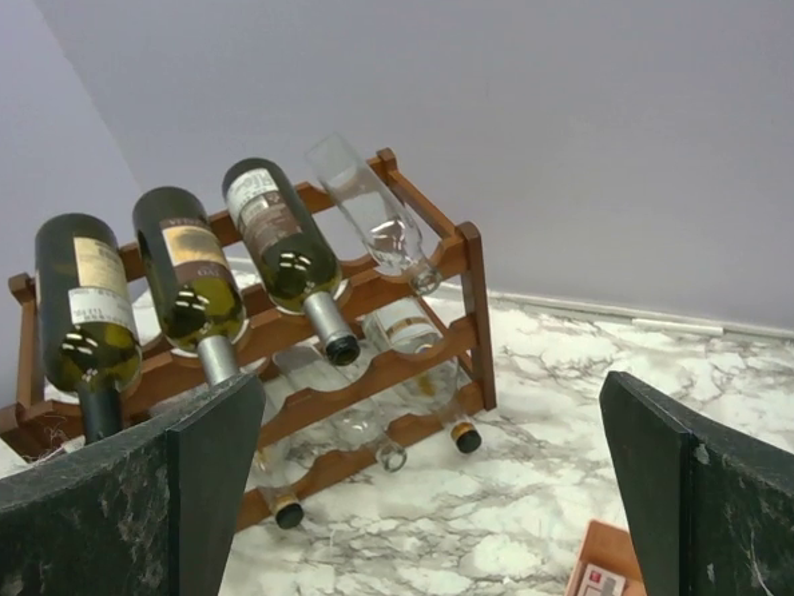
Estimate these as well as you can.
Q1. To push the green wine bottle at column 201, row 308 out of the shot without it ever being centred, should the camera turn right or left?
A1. right

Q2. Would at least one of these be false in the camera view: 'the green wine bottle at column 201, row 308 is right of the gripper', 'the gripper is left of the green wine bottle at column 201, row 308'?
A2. yes

